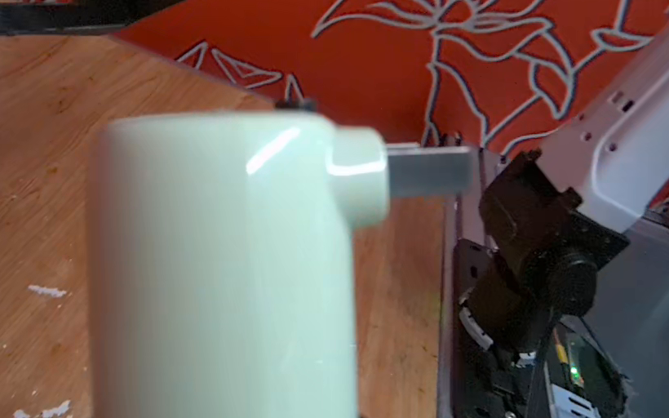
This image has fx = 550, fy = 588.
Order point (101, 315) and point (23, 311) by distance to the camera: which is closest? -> point (101, 315)
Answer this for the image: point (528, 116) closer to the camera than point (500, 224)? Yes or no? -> no
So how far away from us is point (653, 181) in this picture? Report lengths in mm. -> 408 millimetres
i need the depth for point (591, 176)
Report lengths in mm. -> 406 millimetres
